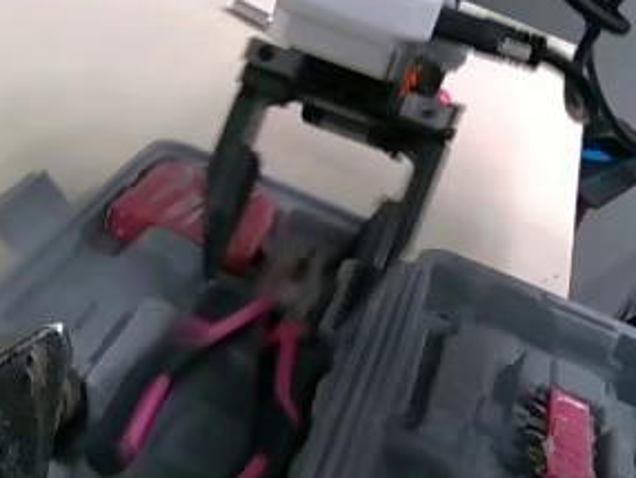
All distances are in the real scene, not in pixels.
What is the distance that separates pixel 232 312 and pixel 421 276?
0.088 meters

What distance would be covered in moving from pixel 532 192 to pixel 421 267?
0.163 m

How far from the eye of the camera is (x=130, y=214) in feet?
1.086

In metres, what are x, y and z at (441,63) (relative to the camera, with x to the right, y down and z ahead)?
(0.042, -0.059, 0.299)

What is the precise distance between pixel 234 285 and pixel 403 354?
0.066m

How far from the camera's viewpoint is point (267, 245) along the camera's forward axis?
0.348 m

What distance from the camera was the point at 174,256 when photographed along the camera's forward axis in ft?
1.061

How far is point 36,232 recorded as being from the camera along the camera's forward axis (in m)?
0.302

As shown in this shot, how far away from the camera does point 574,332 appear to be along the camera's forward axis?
36.3cm

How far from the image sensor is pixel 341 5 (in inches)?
10.18

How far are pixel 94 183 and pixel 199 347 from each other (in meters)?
0.113

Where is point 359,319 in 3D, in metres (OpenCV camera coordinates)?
(0.015, 0.030, 0.321)

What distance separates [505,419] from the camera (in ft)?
1.003

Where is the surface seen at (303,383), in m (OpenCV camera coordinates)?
(-0.004, 0.047, 0.285)

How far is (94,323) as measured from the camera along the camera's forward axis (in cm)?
28.0

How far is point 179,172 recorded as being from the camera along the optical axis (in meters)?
0.366

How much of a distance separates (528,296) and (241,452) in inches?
6.22

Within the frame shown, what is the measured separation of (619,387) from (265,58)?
7.36 inches
